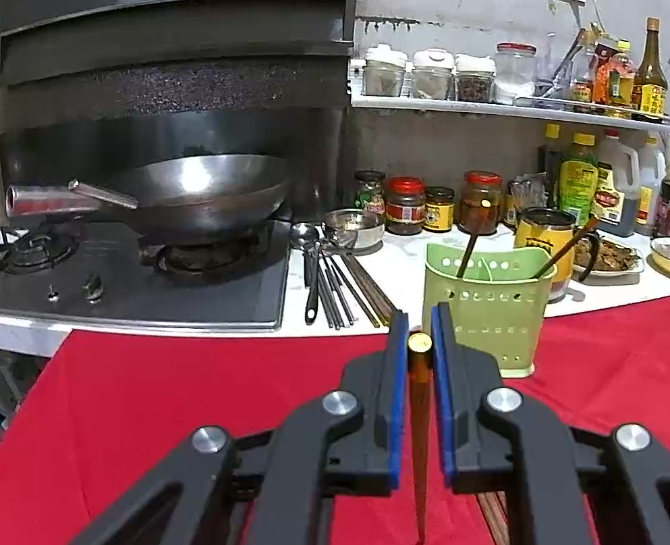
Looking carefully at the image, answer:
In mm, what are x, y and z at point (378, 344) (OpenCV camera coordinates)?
(52, 90, 519)

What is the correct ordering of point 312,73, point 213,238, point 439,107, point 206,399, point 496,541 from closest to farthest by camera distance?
point 496,541, point 206,399, point 213,238, point 439,107, point 312,73

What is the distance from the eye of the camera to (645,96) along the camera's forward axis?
0.707m

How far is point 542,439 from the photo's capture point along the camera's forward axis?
0.065 m

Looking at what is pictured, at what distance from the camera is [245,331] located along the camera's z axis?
547 millimetres

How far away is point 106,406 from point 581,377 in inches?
21.51

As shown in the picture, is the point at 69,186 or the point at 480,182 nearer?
the point at 69,186

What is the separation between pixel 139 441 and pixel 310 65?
0.739m

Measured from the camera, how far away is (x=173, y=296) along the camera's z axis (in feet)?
2.013

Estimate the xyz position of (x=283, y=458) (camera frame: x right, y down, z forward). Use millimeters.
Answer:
(-10, 33, 69)

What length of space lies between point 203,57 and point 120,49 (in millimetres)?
202

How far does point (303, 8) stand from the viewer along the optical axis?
70.9 centimetres

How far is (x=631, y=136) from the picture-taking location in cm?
80.8

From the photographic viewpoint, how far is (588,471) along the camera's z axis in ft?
0.201

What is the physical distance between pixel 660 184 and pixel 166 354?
3.536 feet

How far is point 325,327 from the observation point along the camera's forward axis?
0.566 m

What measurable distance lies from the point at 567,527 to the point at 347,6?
852 mm

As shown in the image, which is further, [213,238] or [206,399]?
[213,238]

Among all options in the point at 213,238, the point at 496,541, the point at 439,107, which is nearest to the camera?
the point at 496,541

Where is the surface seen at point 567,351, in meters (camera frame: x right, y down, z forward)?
(0.294, 0.111, 0.473)

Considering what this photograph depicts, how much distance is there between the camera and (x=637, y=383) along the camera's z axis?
39.5 cm

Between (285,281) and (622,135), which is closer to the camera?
(285,281)

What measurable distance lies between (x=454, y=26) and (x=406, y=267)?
20.93 inches
